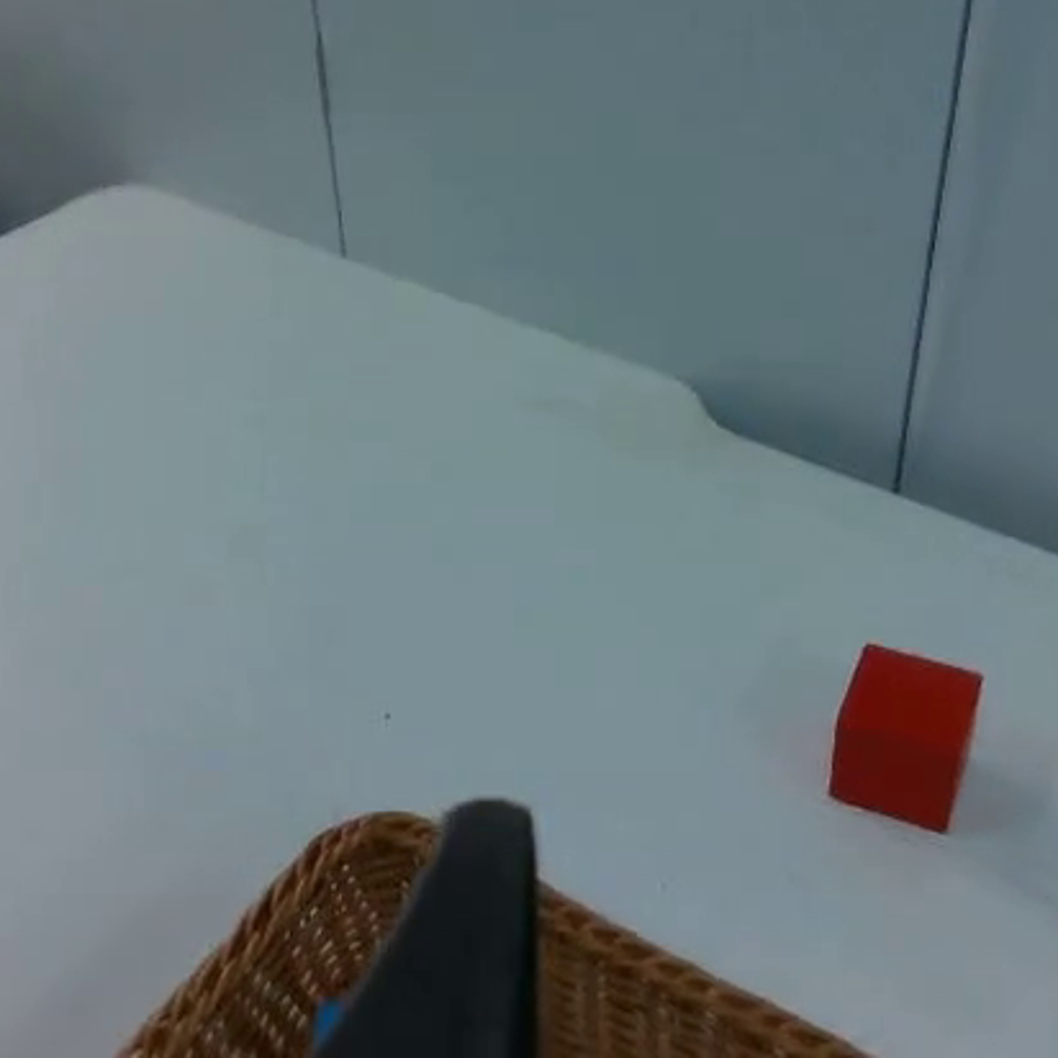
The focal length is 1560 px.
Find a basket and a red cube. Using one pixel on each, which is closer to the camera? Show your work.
Basket: pixel (612, 995), depth ≈ 52.9 cm
Red cube: pixel (910, 704), depth ≈ 63.6 cm
Comparison: 52.9 < 63.6
Closer to the camera: basket
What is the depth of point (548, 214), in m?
0.909
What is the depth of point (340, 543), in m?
0.805
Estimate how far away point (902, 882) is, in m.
0.626
